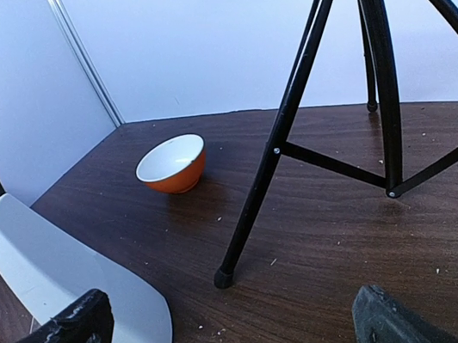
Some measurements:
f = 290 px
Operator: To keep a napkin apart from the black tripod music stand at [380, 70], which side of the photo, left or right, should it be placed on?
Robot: left
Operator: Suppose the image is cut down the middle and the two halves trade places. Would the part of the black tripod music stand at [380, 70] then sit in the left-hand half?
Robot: yes
